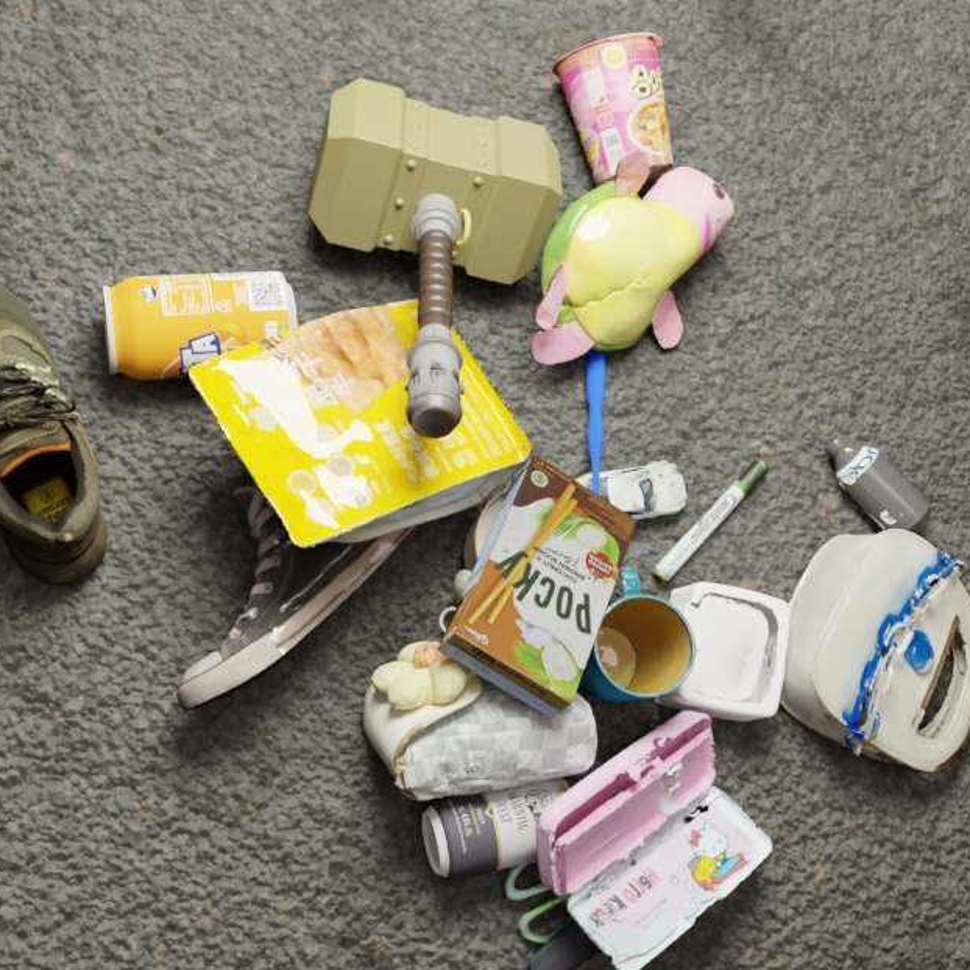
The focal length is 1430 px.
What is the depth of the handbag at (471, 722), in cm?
111.0
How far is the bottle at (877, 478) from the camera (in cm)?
127.6
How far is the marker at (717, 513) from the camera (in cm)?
124.4
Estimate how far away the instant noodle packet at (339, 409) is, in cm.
108.2
